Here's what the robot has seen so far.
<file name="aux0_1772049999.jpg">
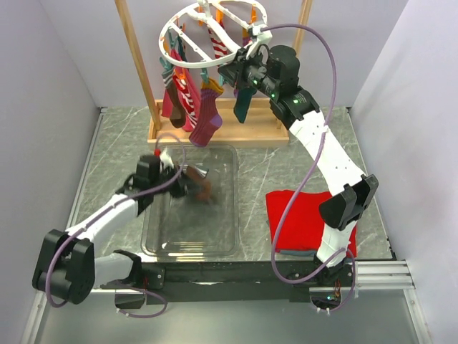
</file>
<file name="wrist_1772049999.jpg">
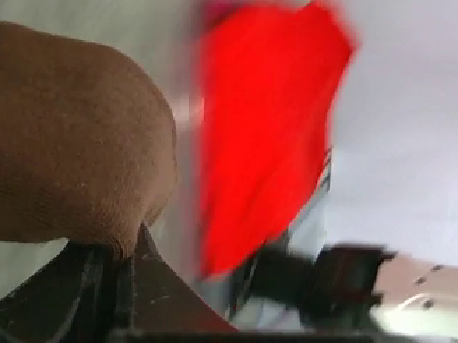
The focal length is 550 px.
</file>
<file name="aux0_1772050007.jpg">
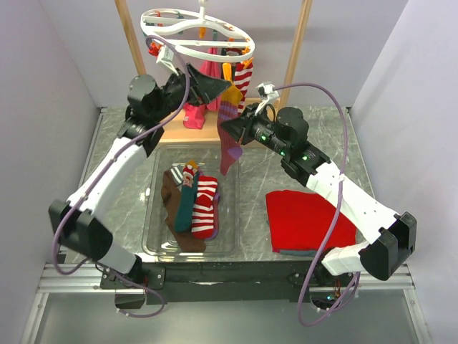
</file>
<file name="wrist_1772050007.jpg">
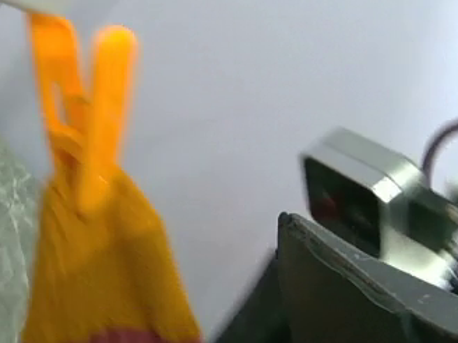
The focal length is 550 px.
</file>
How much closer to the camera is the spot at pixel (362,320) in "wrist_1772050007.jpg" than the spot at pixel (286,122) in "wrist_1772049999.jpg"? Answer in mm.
424 millimeters
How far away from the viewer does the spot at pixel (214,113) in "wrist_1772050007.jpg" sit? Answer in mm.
approximately 772 millimeters
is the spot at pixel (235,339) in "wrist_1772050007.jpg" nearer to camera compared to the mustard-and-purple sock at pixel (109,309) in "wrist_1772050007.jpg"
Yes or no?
no
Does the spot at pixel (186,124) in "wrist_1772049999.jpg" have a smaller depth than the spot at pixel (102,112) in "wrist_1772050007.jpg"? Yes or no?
no
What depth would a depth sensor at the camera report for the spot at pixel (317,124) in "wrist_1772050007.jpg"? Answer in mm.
approximately 748 millimeters
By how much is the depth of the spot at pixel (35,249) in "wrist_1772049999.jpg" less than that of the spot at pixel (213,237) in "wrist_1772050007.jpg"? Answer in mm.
516 millimeters
